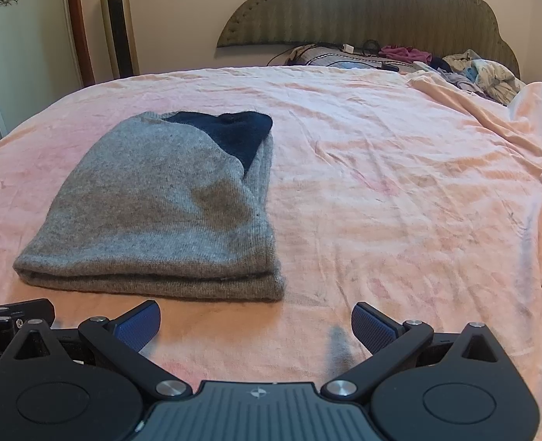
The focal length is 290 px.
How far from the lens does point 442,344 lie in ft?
0.238

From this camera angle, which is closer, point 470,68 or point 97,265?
point 97,265

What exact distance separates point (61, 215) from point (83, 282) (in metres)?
0.068

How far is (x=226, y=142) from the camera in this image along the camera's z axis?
0.891ft

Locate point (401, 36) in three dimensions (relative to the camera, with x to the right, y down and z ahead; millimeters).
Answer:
(725, -1014, 1241)

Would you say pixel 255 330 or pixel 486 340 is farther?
pixel 255 330

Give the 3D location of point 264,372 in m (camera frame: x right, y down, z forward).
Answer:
(-0.003, 0.080, 0.140)

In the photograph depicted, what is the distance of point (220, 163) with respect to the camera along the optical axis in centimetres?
24.5

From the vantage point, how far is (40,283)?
17.0 centimetres

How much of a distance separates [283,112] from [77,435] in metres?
0.441

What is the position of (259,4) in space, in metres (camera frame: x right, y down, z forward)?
(-0.040, -1.059, 1.130)

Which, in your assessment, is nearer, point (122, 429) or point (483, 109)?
point (122, 429)

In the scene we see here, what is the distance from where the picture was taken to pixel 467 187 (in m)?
0.262

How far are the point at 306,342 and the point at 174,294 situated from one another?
8.6 cm

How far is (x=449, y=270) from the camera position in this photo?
7.30 inches

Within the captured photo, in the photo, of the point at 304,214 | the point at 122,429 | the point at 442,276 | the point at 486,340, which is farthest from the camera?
the point at 304,214

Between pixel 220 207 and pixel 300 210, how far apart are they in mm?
67

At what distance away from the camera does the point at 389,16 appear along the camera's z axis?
1169mm

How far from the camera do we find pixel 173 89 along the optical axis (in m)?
0.553

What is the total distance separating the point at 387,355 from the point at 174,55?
1582 millimetres

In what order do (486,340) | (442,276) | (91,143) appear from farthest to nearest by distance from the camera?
(91,143) → (442,276) → (486,340)

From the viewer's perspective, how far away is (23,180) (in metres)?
0.298

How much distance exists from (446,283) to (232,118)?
28.3cm
